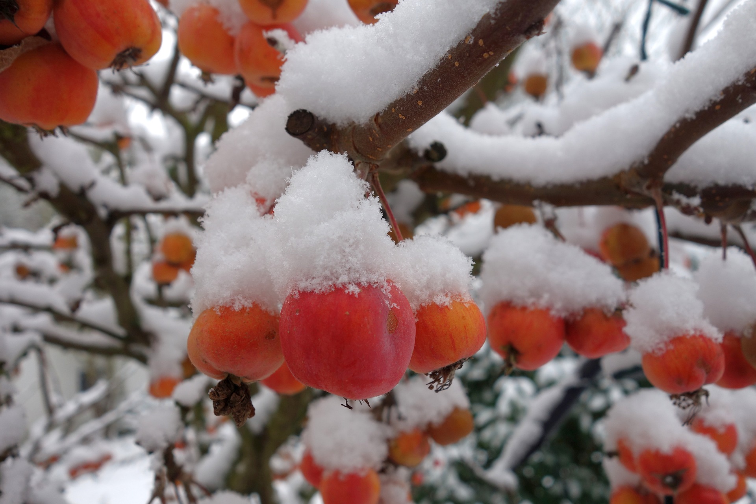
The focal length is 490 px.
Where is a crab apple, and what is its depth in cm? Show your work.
Location: (349, 339)
Edge pixels: (282, 336), (414, 341)
Apparent span = sqrt((414 - 282)^2 + (341 - 336)^2) = 132 px
Real span: about 2.8 cm
Distance = focal length * real span / apparent span = 490 * 2.8 / 132 = 10.4 cm
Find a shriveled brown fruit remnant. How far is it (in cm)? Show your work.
Location: (232, 400)
Edge pixels: (217, 382), (247, 419)
Apparent span = sqrt((247 - 217)^2 + (419 - 382)^2) = 48 px
Real span: about 1.2 cm
Distance = focal length * real span / apparent span = 490 * 1.2 / 48 = 12.2 cm
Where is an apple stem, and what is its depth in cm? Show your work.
Location: (661, 229)
Edge pixels: (657, 187), (666, 269)
Apparent span = sqrt((666 - 657)^2 + (269 - 187)^2) = 82 px
Real span: about 2.9 cm
Distance = focal length * real span / apparent span = 490 * 2.9 / 82 = 17.3 cm
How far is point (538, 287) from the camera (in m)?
0.191
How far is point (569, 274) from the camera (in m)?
0.195
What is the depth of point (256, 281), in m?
0.124
